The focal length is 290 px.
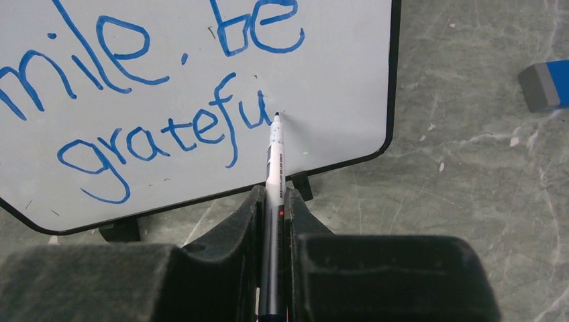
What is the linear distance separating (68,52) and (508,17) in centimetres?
38.9

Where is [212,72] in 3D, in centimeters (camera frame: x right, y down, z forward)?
(-4.6, -5.2, 17.2)

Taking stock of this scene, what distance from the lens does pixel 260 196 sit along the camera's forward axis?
0.130 metres

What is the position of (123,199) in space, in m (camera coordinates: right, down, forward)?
(-0.130, 0.031, 0.227)

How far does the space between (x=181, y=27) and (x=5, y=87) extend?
104 mm

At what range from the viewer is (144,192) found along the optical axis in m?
0.226

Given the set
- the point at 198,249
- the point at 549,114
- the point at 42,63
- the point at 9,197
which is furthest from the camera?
the point at 549,114

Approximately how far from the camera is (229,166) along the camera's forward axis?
22.3 cm

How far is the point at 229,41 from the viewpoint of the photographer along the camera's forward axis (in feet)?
0.533

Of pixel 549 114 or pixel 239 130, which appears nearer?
pixel 239 130

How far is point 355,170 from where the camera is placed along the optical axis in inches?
10.61

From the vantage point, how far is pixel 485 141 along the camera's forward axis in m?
0.273

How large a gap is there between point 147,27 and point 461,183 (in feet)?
0.899

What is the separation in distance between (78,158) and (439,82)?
0.316 metres

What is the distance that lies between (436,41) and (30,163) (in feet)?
1.192

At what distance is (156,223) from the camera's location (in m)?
0.263

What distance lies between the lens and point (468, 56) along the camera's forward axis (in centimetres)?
29.3

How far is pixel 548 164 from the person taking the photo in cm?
26.7

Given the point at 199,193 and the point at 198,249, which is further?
the point at 199,193

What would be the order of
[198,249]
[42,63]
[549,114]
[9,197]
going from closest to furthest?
1. [198,249]
2. [42,63]
3. [9,197]
4. [549,114]

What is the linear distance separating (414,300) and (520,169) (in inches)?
12.12

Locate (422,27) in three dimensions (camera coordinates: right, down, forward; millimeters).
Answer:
(138, -138, 301)

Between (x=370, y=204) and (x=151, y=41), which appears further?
(x=370, y=204)
